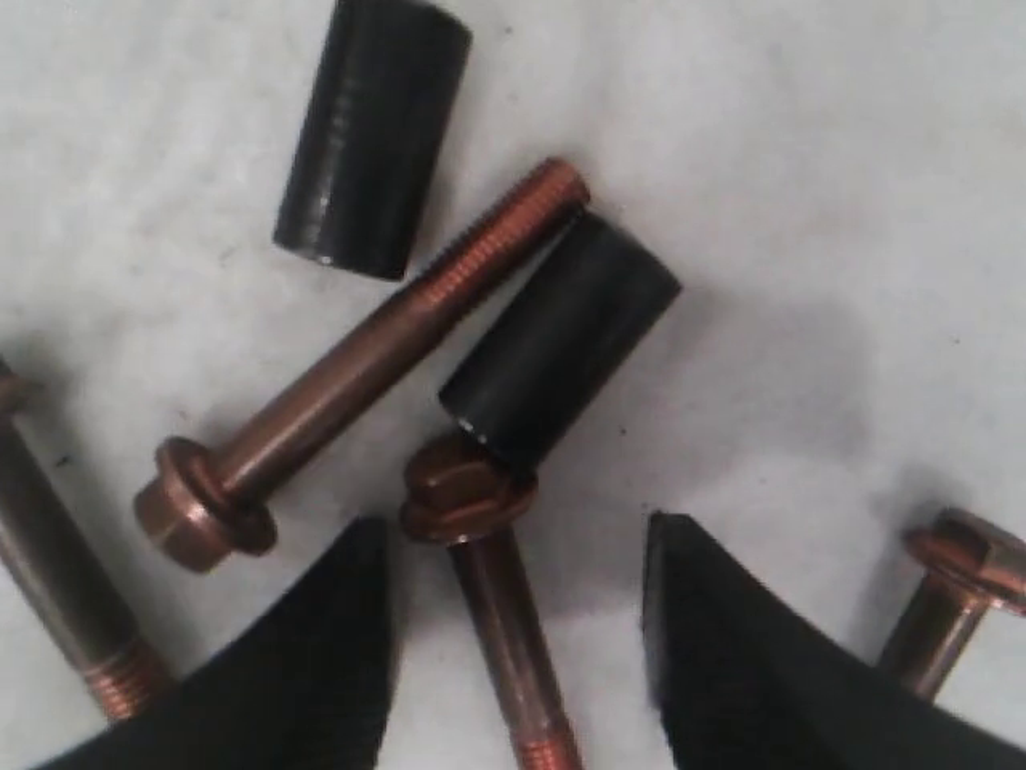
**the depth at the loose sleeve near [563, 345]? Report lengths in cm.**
Estimated at 10.7 cm.

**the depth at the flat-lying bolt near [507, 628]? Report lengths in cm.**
Estimated at 12.1 cm.

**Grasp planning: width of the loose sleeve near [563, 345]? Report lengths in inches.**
Around 0.7 in, I'd say.

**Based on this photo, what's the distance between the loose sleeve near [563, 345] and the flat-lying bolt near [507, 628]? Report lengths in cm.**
My estimate is 4.6 cm.

